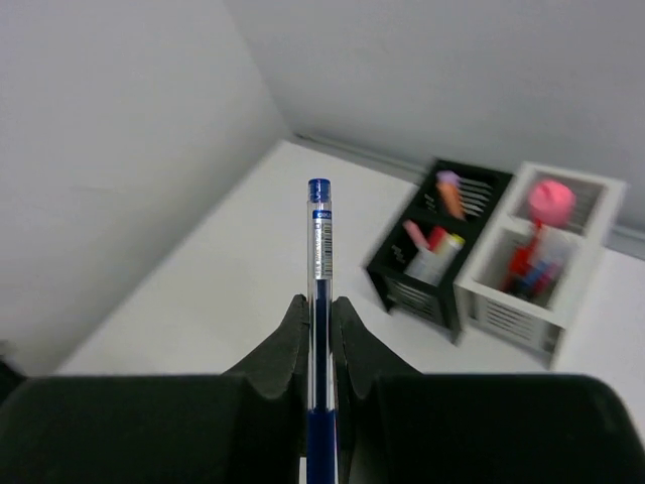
Report the longest visible dimension of the white container at (536, 325).
1. 20.7cm 2. 31.6cm
1
Which of these is closer to the viewer: the blue pen at (320, 468) or the white container at (536, 325)?
1. the white container 2. the blue pen
2
